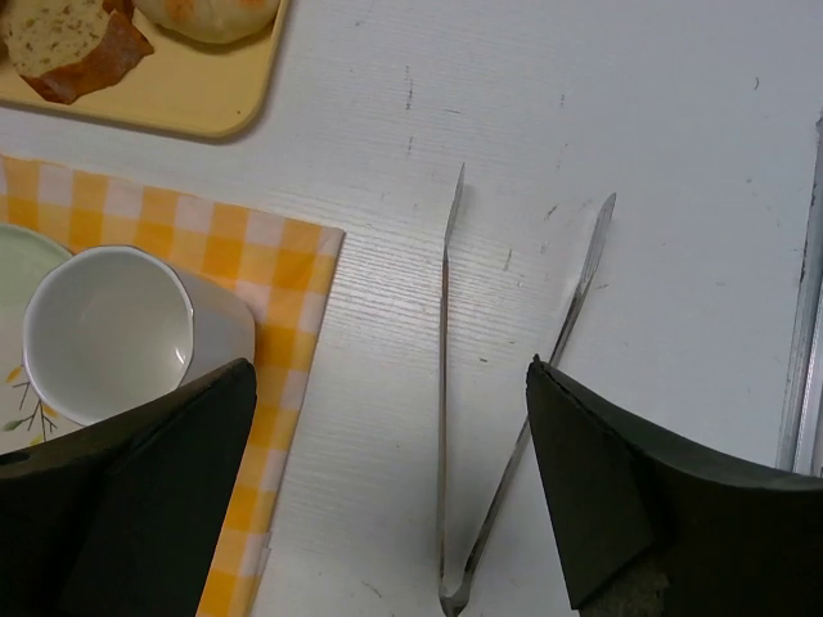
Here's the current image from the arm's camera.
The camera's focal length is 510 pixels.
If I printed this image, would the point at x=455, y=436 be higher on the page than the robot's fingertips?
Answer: No.
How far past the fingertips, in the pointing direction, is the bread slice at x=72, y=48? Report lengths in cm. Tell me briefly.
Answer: 28 cm ahead.
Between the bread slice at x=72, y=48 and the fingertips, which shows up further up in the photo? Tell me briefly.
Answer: In the photo, the bread slice at x=72, y=48 appears further up.
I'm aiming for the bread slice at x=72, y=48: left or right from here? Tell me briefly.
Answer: Left, judging by the image.
